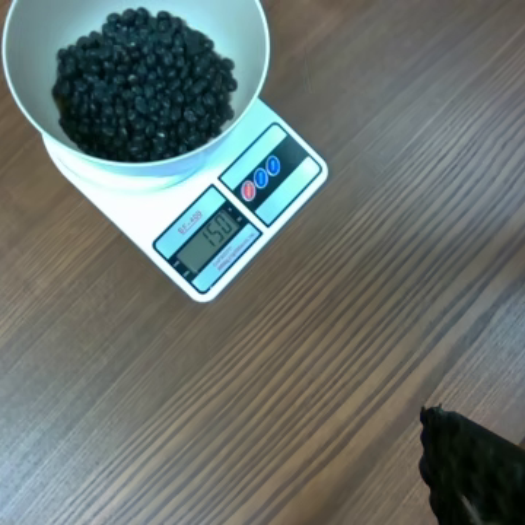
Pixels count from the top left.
The left/right displacement of the scale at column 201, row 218 relative to the tool tip is 0.7 cm left.
The bowl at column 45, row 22 lies to the gripper's left.
In the gripper's forward direction, the gap from the tips to the bowl measures 28.9 cm.
The depth of the scale is 36.1 cm.
